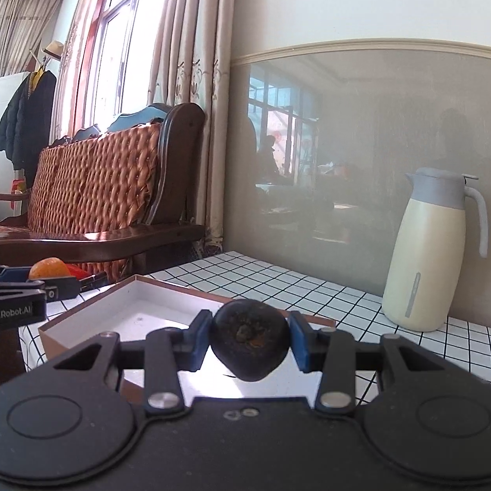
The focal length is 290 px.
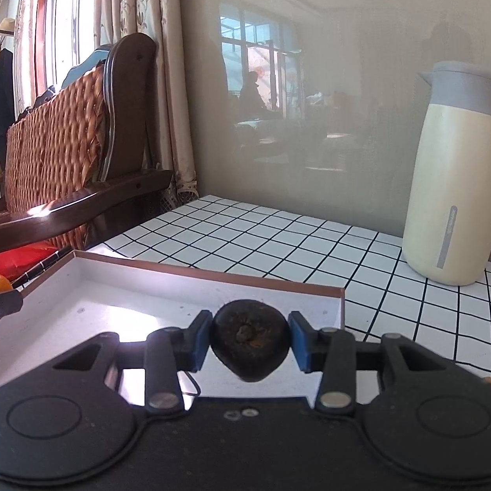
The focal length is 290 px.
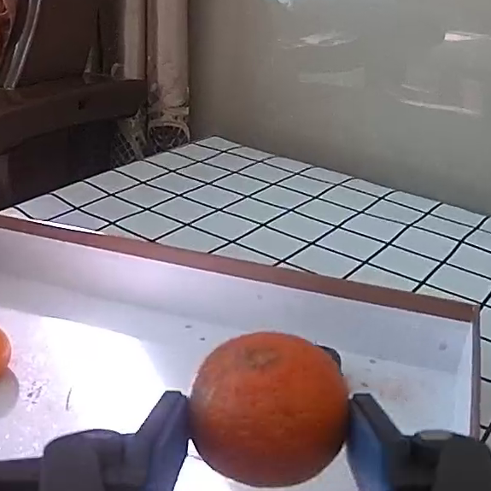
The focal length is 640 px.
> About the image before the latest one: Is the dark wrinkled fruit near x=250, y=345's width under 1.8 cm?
no
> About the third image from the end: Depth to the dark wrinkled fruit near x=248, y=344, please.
12.1 cm.
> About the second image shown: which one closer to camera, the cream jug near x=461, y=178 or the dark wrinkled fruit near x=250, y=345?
The dark wrinkled fruit, I think.
